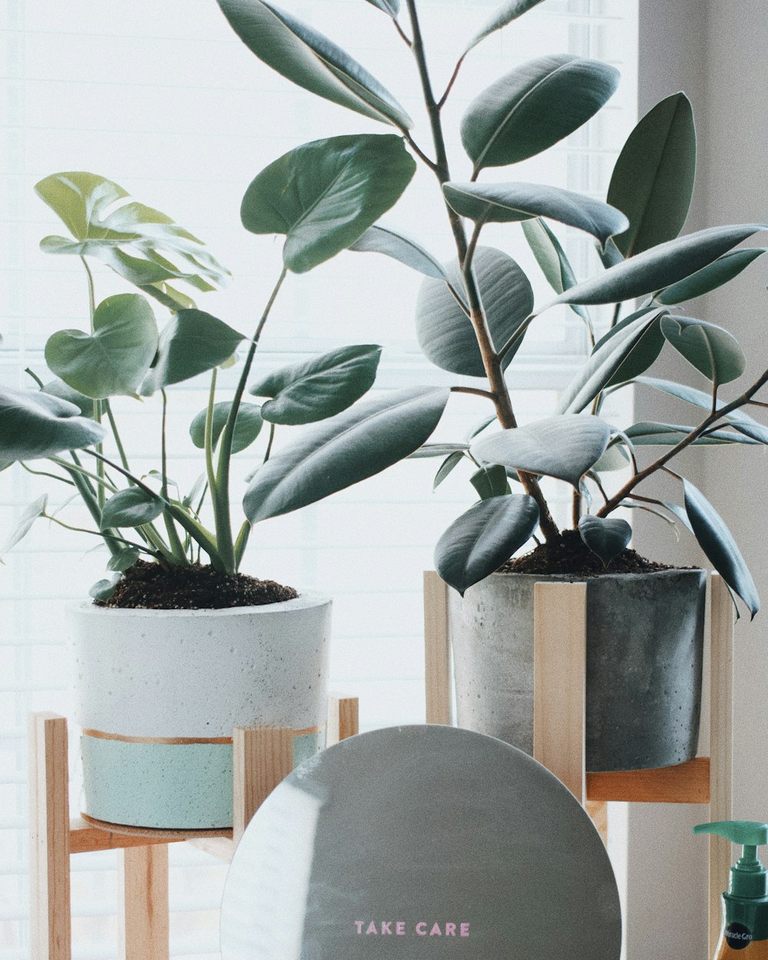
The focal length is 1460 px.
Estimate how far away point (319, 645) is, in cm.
124.8
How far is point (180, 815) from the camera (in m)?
1.190
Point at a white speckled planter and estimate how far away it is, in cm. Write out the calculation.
Position in the image: (191, 703)
Edges: (84, 764), (329, 622)
Span in the image = √((329 − 84)² + (764 − 622)²) = 283 px
True span ≈ 23.1 cm
Distance from the camera = focal length × true span / span in the image = 1460 × 23.1 / 283 = 119.2 cm
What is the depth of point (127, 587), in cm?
126.2
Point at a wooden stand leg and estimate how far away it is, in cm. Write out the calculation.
Position in the image: (561, 680)
Edges: (557, 583), (580, 802)
Span in the image = √((580 − 557)² + (802 − 583)²) = 220 px
True span ≈ 17.3 cm
Distance from the camera = focal length × true span / span in the image = 1460 × 17.3 / 220 = 114.8 cm
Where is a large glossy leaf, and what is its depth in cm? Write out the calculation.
Position in the image: (345, 450)
Edges: (243, 506), (448, 392)
Span in the image = √((448 − 243)² + (506 − 392)²) = 235 px
True span ≈ 17.5 cm
Distance from the camera = focal length × true span / span in the image = 1460 × 17.5 / 235 = 108.7 cm
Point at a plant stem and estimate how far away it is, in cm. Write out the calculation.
Position in the image: (226, 448)
Edges: (226, 569), (283, 267)
Span in the image = √((283 − 226)² + (569 − 267)²) = 307 px
True span ≈ 26.4 cm
Distance from the camera = focal length × true span / span in the image = 1460 × 26.4 / 307 = 125.6 cm
